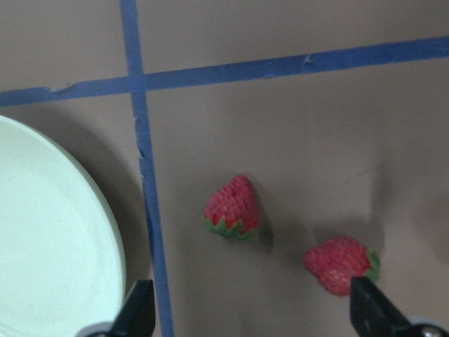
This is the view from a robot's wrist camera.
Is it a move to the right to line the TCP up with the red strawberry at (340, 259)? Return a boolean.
true
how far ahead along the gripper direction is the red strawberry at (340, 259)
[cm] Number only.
0.9
